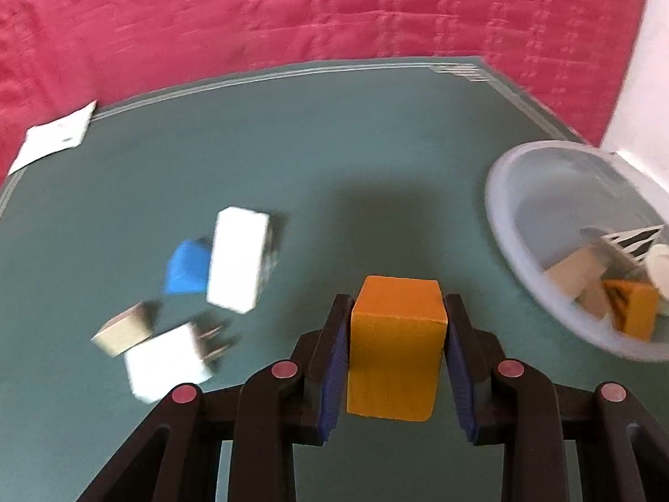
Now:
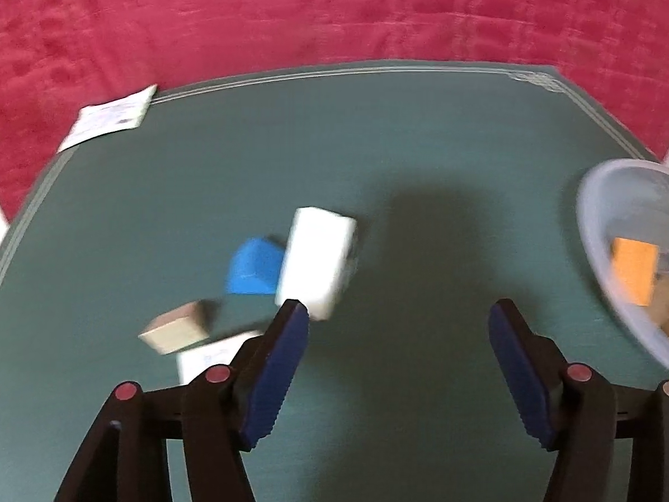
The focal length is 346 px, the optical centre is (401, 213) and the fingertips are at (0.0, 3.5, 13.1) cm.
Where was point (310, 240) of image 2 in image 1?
[233, 238]
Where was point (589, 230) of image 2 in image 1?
[498, 211]
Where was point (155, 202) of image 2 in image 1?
[100, 216]
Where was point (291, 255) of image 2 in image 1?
[215, 253]
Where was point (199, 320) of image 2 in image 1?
[143, 320]
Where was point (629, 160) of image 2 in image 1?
[547, 142]
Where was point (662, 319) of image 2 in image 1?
[577, 291]
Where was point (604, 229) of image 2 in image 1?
[516, 209]
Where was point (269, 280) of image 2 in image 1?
[199, 279]
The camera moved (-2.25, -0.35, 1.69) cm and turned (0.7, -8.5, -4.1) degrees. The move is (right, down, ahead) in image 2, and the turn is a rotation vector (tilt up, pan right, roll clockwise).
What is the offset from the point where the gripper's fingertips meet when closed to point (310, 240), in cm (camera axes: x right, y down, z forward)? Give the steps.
Match in image 1: (233, 238)
Lens distortion: too large to triangulate
Depth ≈ 18.1 cm
Right of the camera = (x − centre x) × depth ÷ focal length = (310 − 401) × 18.1 ÷ 346 = -4.8 cm
Down from the camera = (y − centre y) × depth ÷ focal length = (240 − 213) × 18.1 ÷ 346 = 1.4 cm
Offset = (right, down, depth) − fingertips = (-4.8, 1.4, 18.1) − (0.0, 3.5, 13.1) = (-4.8, -2.1, 5.0) cm
Between the fingers? no
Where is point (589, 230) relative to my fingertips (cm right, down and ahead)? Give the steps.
Match in image 1: (498, 211)
Lens distortion: too large to triangulate
Depth ≈ 19.5 cm
Right of the camera ≈ 11.9 cm
Down from the camera ≈ 1.1 cm
Offset = (right, down, depth) − fingertips = (11.9, 1.1, 19.5) − (0.0, 3.5, 13.1) = (11.9, -2.4, 6.4) cm
Between the fingers? no
